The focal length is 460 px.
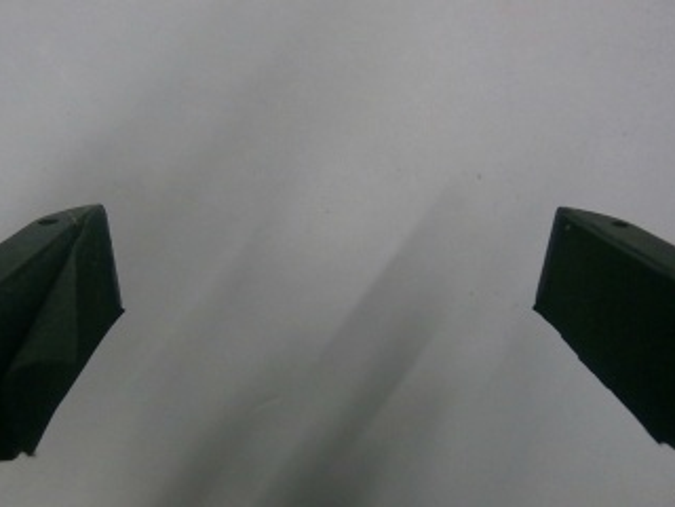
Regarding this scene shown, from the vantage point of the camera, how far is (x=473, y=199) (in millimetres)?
135

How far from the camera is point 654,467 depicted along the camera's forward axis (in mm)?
135

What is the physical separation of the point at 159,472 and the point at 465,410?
0.282 feet

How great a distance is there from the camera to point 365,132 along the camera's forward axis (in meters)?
0.133

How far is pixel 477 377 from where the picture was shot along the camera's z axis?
131 mm

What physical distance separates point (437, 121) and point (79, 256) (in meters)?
0.102

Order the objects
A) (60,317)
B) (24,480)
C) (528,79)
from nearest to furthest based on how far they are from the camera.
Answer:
(60,317)
(24,480)
(528,79)

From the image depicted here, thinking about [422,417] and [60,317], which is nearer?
[60,317]

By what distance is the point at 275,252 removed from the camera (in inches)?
5.04

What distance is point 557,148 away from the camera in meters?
0.139

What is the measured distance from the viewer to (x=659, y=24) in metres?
0.144

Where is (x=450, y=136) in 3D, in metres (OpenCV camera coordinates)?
(0.033, -0.034, 0.136)

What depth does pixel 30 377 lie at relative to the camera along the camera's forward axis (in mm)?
63

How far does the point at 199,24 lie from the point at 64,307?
3.77 inches

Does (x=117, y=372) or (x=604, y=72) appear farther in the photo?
(x=604, y=72)

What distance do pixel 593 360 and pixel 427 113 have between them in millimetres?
81

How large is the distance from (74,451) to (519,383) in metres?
0.125

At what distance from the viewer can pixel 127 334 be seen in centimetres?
12.2

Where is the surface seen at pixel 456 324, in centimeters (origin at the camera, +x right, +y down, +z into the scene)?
(3.3, 2.0, 13.2)

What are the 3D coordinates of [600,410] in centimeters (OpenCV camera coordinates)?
(7.4, 4.5, 13.4)

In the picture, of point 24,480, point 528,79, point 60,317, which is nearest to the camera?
point 60,317

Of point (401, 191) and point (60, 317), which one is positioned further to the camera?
point (401, 191)

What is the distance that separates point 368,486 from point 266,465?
28 mm
